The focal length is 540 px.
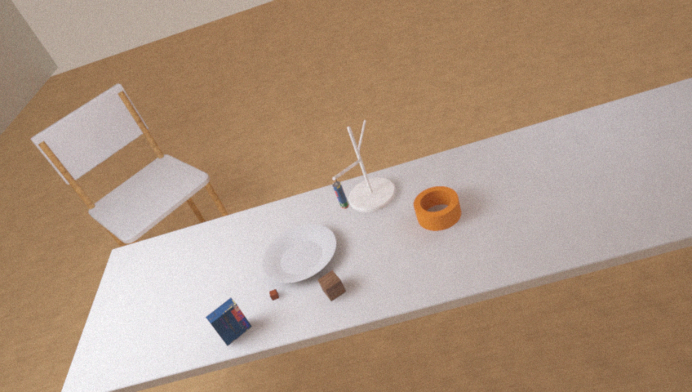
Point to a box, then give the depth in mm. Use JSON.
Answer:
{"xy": [228, 321], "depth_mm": 1199}

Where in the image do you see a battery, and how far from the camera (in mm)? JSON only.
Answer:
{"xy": [340, 195], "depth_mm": 1253}

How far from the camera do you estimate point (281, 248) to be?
1407 millimetres

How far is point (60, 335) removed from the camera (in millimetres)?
2519

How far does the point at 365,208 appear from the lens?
1421mm

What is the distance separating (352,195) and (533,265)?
20.73 inches

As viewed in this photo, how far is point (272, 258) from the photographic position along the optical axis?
1383 mm

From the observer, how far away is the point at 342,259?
1.33 metres

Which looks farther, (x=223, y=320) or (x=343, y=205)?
(x=343, y=205)

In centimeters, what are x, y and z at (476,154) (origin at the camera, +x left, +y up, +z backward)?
(-35.6, 11.3, -147.5)

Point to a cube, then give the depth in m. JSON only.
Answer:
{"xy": [331, 285], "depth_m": 1.214}

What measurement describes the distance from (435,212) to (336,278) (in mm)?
281

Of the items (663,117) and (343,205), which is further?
(663,117)

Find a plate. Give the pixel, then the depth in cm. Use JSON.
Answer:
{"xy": [299, 253], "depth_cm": 138.1}

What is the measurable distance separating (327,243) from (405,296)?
27.3 cm

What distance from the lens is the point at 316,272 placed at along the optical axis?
4.213 feet

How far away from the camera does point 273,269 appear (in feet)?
4.44

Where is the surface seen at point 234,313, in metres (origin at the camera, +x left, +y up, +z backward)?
(0.248, -0.261, -1.201)

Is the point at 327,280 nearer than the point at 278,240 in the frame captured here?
Yes

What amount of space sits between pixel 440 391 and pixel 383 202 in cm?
74.1

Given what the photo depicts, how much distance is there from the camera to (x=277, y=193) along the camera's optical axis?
285.6cm
